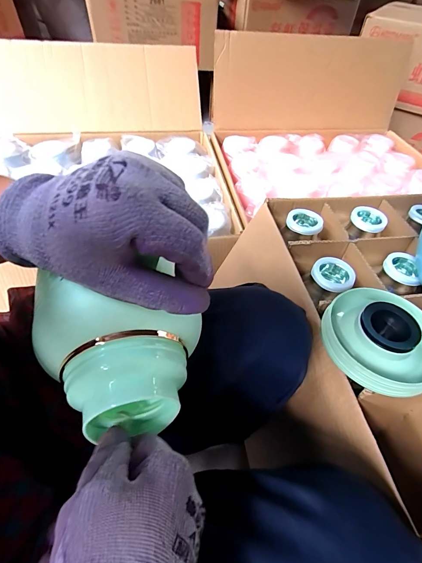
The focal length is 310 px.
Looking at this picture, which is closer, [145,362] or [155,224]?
[155,224]

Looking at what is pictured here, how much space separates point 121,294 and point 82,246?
36 mm

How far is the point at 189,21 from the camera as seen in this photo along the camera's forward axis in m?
1.281

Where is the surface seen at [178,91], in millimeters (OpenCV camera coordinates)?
(-105, -616, 1003)

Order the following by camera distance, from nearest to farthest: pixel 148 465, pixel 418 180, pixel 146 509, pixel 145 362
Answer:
pixel 146 509
pixel 148 465
pixel 145 362
pixel 418 180

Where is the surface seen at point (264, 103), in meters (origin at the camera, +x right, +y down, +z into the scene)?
(0.211, -0.696, 1.203)

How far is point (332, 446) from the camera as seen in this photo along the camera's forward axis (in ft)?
1.072

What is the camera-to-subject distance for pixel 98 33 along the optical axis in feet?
4.298

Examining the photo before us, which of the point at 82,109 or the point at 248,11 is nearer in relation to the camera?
the point at 82,109

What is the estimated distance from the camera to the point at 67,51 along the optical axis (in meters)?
0.930

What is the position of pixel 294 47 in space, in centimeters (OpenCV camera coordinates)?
(27.2, -75.7, 98.9)

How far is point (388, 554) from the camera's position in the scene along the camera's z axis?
19.7cm

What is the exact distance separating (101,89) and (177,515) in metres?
1.169

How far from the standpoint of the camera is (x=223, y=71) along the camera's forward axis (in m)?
0.984

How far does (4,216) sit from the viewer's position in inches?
7.29

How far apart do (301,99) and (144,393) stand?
129.8 cm

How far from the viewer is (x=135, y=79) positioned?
3.210 ft

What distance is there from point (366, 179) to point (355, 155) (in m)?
0.160

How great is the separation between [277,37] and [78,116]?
683mm

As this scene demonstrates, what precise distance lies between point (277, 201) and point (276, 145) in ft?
1.919

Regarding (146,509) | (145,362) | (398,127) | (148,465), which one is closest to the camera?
(146,509)

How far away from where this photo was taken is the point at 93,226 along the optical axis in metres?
0.161

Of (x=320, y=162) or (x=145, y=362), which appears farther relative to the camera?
(x=320, y=162)
